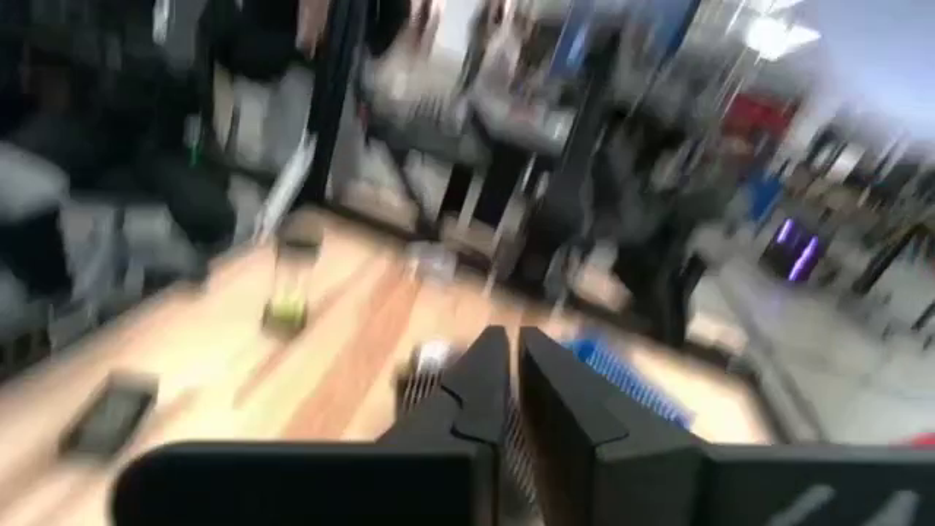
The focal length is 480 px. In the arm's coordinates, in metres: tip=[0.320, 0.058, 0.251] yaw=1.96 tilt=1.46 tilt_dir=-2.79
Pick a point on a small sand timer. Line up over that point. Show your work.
Small sand timer: pixel (297, 249)
Going straight down, the gripper lands: below the picture
Error right in the picture: about -0.129 m
Error up in the picture: about 0.333 m
Picture right, in the arm's axes = (cos(yaw), sin(yaw)) = (cos(1.96), sin(1.96)) = (-0.379, 0.925)
Picture up, in the arm's axes = (-sin(yaw), cos(yaw)) = (-0.925, -0.379)
Move = error right * picture right + error up * picture up = -0.129 * (-0.379, 0.925) + 0.333 * (-0.925, -0.379) = (-0.259, -0.246) m
Goal = tip + move = (0.320, 0.058) + (-0.259, -0.246) = (0.061, -0.188) m
Length of the move = sqrt((-0.259)^2 + (-0.246)^2) = 0.357 m
Lined up already (within 0.02 m)? 0.357 >= 0.02, so no
